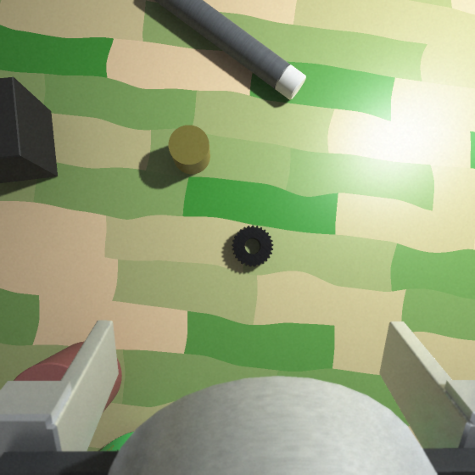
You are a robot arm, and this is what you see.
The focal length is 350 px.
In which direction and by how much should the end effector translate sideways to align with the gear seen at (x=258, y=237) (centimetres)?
right 1.1 cm
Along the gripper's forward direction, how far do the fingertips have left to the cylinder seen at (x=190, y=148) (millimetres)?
115 mm
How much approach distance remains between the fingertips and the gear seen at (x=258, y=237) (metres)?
0.108 m
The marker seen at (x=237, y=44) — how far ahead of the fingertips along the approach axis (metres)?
0.151 m
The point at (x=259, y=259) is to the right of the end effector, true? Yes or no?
yes
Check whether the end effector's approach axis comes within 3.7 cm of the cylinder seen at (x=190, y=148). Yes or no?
no
